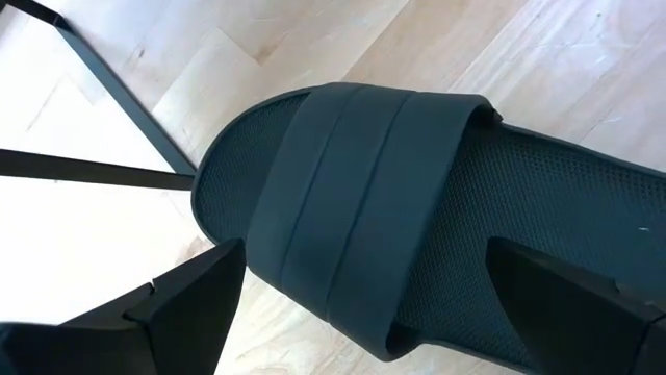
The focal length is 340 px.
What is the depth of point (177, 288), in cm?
7.1
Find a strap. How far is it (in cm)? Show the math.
Location: (336, 235)
Edge pixels: (321, 318), (398, 90)
Apparent span = sqrt((398 - 321)^2 + (318 - 90)^2) = 241 px
Actual span: about 8.2 cm
Distance from the camera = focal length * actual span / apparent span = 340 * 8.2 / 241 = 11.6 cm
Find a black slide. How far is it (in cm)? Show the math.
Location: (366, 178)
Edge pixels: (419, 343), (443, 94)
Apparent span = sqrt((443 - 419)^2 + (343 - 94)^2) = 250 px
Actual span: about 8.7 cm
Distance from the camera = focal length * actual span / apparent span = 340 * 8.7 / 250 = 11.8 cm
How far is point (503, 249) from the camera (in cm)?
9.7
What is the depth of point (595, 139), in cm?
13.9
